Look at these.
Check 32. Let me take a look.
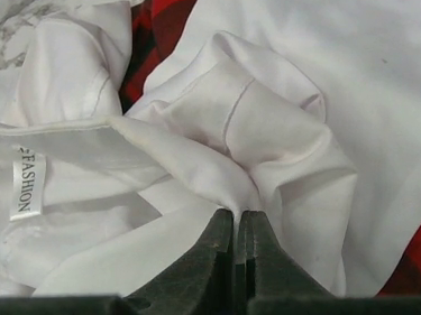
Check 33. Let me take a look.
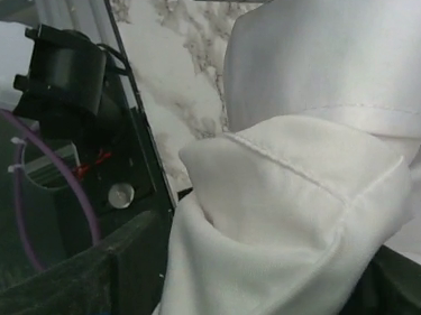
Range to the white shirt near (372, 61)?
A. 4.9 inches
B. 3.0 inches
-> A.
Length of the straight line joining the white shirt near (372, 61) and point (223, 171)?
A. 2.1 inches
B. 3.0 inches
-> A.
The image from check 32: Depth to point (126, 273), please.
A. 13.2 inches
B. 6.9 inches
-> B.
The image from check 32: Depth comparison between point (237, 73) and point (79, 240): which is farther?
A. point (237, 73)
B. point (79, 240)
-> B.
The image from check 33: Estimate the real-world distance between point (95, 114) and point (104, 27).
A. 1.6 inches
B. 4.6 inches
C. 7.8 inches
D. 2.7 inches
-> C.
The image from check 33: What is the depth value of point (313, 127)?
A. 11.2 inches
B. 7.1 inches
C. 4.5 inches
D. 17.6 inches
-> C.
